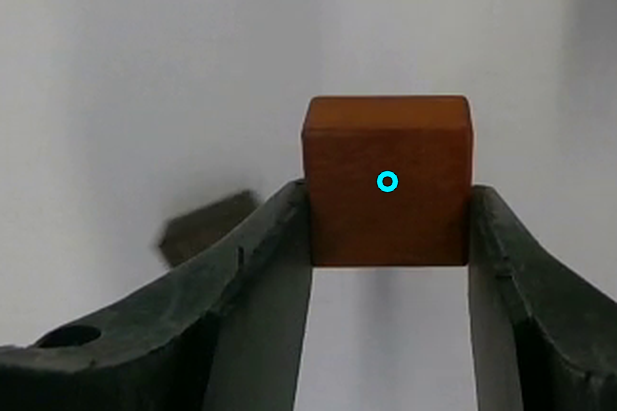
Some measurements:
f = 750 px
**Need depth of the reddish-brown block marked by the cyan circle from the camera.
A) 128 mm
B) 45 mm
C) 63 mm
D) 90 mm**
A

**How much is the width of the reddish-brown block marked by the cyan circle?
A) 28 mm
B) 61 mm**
A

